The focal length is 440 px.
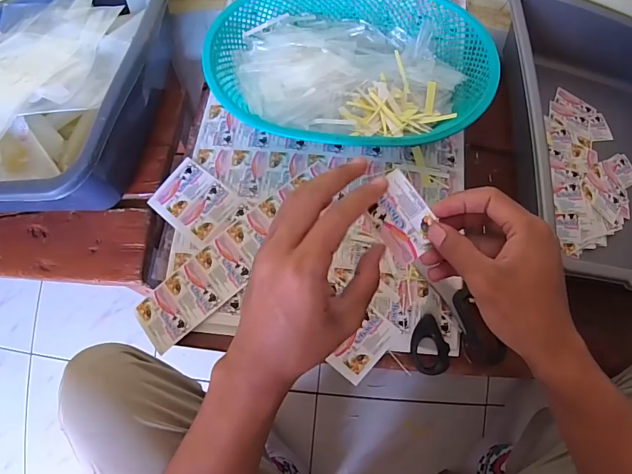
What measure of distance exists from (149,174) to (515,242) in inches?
17.37

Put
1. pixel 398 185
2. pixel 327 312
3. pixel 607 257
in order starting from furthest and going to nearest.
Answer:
1. pixel 607 257
2. pixel 398 185
3. pixel 327 312

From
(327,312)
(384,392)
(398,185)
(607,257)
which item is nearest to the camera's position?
(327,312)

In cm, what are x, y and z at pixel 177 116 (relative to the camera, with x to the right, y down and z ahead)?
(-19.1, -17.3, 57.4)

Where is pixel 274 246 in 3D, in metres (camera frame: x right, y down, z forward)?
(-0.027, 0.006, 0.288)

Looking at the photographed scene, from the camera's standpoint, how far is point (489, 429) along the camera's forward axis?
0.684m

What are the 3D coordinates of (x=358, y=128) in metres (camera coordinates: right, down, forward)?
(0.046, -0.119, 0.468)

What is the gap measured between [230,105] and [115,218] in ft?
0.683

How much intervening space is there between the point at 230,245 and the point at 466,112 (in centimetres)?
29.6

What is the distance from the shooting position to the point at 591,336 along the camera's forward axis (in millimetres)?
442

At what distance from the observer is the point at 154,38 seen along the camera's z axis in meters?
0.441

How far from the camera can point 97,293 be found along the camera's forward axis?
0.800 meters

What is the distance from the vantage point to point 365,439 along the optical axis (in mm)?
697

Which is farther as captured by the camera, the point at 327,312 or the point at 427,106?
the point at 427,106

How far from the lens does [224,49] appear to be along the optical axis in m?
0.473

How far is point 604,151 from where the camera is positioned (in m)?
0.522

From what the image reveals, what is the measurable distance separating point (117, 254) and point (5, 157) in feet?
0.698

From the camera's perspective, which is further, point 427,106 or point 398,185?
point 427,106

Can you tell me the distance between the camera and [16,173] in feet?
1.501

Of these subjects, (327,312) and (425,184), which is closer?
(327,312)

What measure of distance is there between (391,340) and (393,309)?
0.111 feet

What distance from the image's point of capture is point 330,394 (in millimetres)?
725

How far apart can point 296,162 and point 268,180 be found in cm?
4.0
